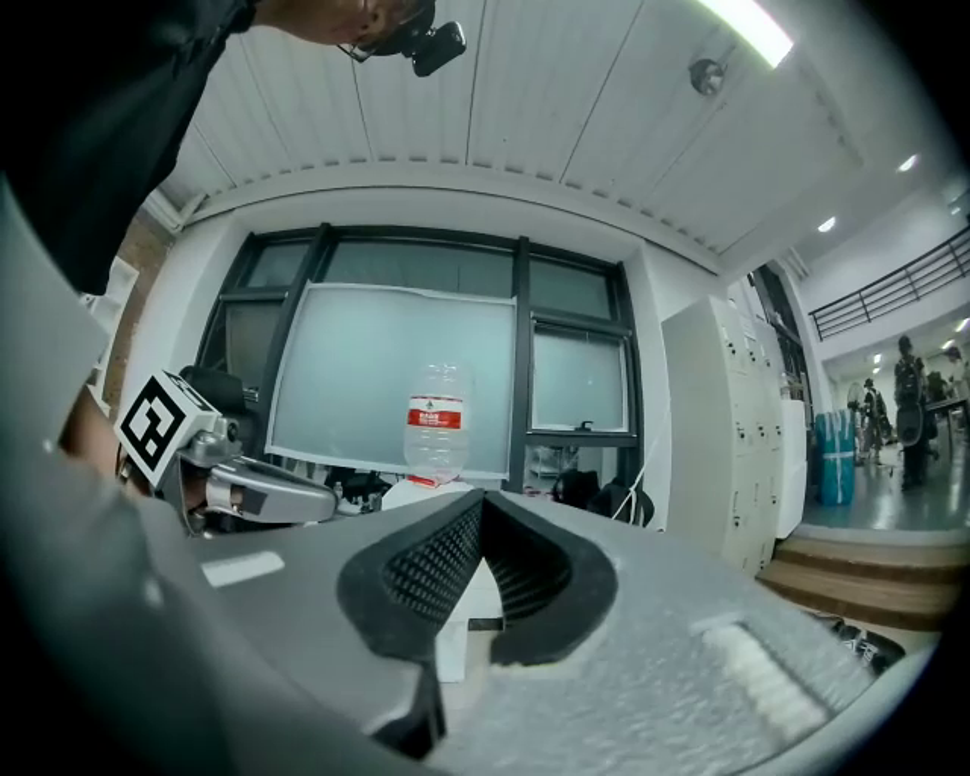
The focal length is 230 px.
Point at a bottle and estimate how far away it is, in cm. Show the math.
Location: (435, 432)
Edges: (406, 425), (467, 425)
Size in pixels = 467 - 406 = 61 px
Real size ≈ 20.2 cm
Depth = focal length × real size / size in pixels = 230 × 20.2 / 61 = 76.2 cm
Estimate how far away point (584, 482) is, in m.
1.539
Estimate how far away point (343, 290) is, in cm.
142.7
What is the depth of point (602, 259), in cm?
174.3
